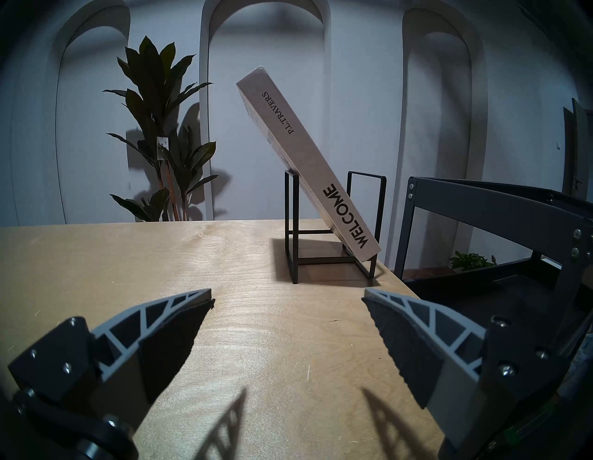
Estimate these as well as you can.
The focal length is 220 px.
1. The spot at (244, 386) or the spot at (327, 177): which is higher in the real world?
Of the spot at (244, 386) and the spot at (327, 177), the spot at (327, 177) is higher.
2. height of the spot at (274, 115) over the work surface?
Relative to the work surface, the height of the spot at (274, 115) is 7.9 inches.
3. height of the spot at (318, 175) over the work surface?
Relative to the work surface, the height of the spot at (318, 175) is 5.6 inches.
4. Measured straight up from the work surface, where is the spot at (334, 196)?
Measured up from the work surface, the spot at (334, 196) is at 4.7 inches.
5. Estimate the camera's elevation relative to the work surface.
The camera is 6.2 inches above the work surface.
